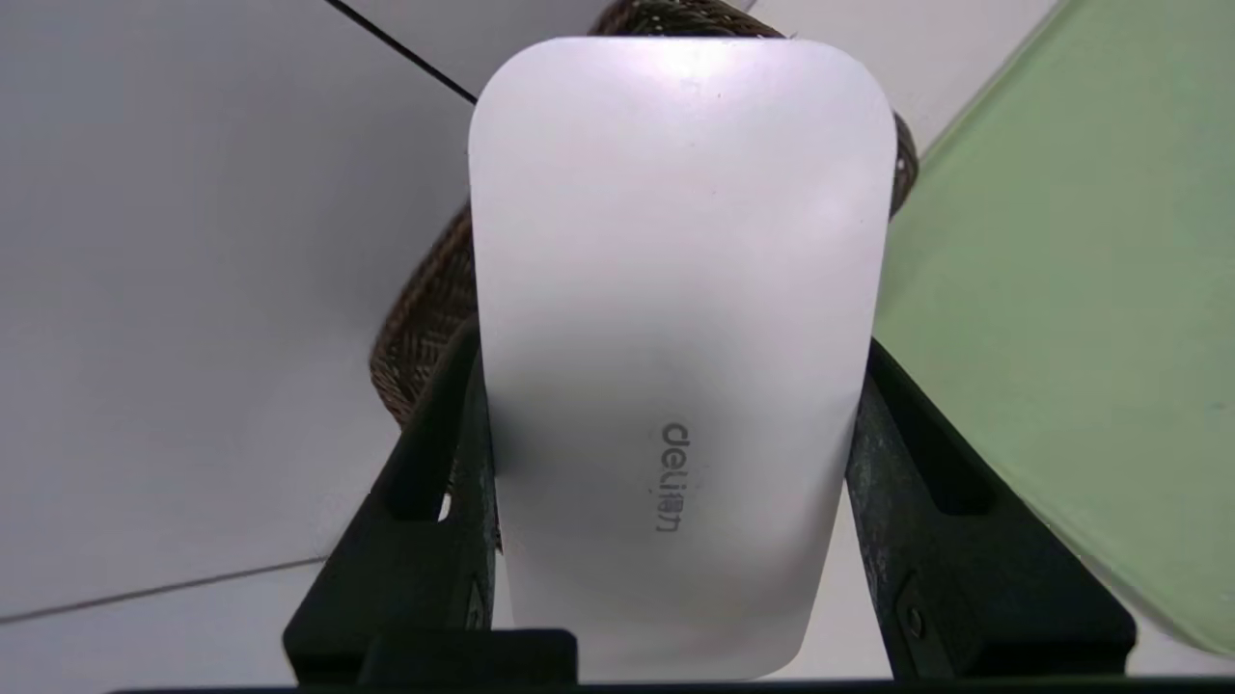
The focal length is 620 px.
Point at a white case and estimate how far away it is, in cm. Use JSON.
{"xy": [675, 338], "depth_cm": 10.4}
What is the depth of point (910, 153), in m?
0.269
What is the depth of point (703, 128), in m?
0.091
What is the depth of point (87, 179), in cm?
23.6
